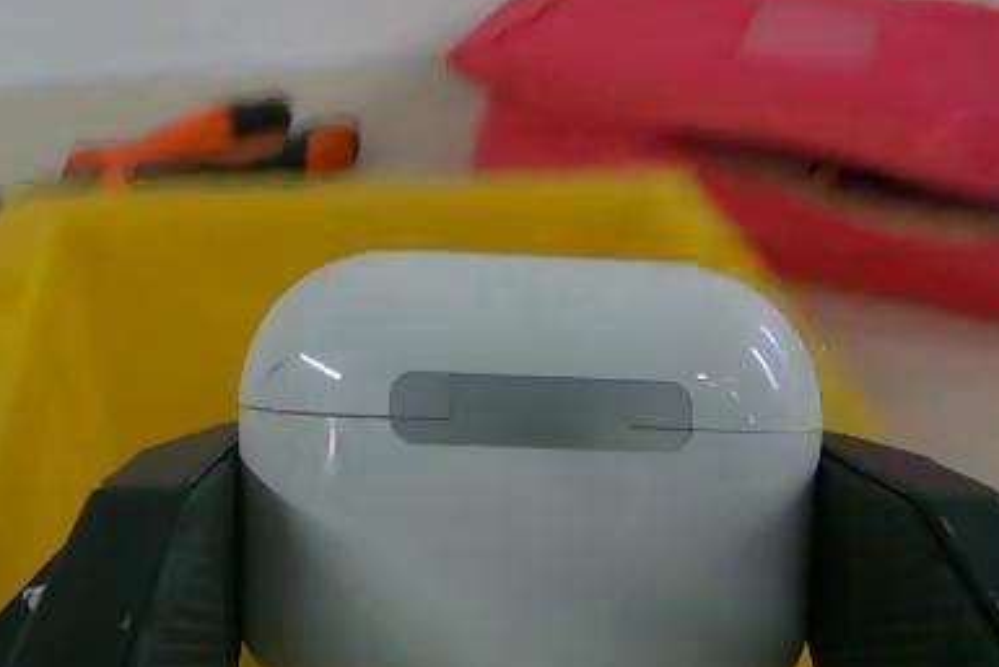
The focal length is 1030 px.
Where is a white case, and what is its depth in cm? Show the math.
Position in the image: (533, 468)
Opposite edges: (244, 491), (807, 515)
Size in the image = sqrt((807 - 244)^2 + (515 - 491)^2) = 564 px
True size: about 4.9 cm
Distance from the camera = focal length * true size / size in the image = 1030 * 4.9 / 564 = 8.9 cm
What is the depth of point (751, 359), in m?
0.085
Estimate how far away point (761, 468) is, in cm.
8.5
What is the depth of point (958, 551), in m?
0.069
